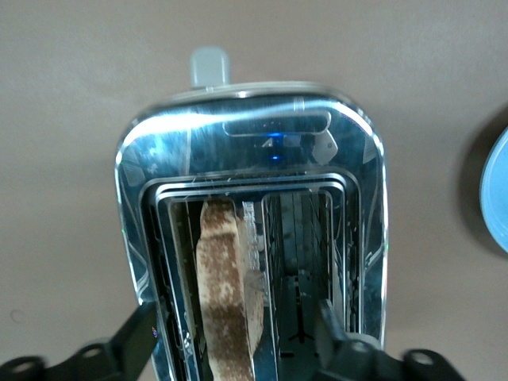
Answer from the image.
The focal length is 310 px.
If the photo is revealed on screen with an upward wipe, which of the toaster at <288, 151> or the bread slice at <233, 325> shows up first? the bread slice
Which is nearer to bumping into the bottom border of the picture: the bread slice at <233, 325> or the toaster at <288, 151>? the bread slice
